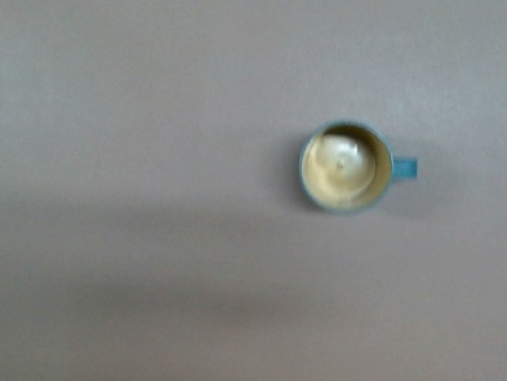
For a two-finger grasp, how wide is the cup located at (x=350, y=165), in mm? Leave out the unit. 94
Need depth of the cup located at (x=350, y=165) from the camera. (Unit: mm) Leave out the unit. 525
